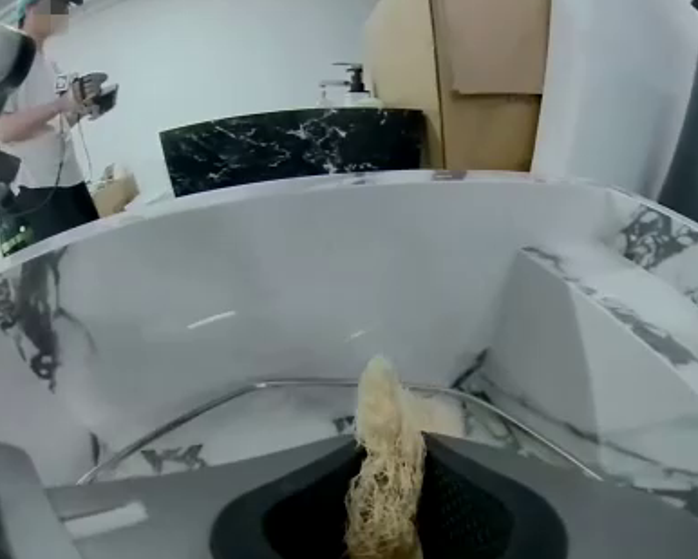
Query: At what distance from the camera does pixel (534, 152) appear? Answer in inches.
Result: That's 18.1 in.
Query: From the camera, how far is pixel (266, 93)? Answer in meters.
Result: Pixel (266, 93) sits about 1.990 m away.
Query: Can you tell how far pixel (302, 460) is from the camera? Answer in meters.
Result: Looks like 0.078 m.
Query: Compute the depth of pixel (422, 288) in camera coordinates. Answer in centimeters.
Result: I'd estimate 14.8 cm.
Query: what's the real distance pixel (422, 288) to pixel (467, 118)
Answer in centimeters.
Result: approx 47.7 cm
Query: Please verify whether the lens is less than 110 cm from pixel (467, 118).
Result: Yes
